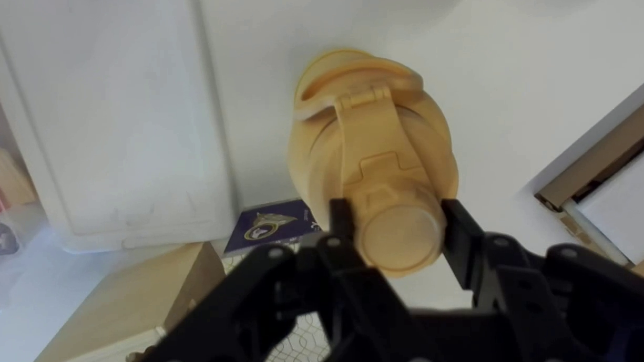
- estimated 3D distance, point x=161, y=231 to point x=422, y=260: 350 mm.
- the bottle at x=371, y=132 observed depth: 152 mm.
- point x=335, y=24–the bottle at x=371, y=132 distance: 239 mm.
